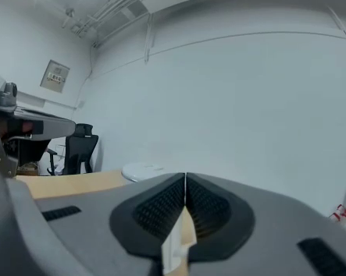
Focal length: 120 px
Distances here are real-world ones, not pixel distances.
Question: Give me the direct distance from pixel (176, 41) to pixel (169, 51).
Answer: roughly 6.0 inches

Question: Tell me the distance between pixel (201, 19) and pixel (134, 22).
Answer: Around 46.3 inches, point to point.

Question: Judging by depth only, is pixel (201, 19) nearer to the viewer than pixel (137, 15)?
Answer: Yes

